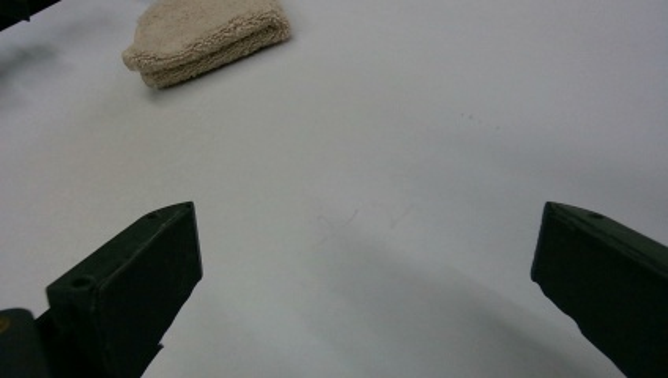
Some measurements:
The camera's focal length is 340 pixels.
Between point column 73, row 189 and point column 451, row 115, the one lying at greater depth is point column 73, row 189.
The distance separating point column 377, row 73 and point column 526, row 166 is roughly 10.9 cm.
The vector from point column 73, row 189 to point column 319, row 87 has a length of 17.5 cm.
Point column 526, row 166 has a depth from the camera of 15.2 cm.
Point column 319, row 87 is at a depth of 22.5 cm.
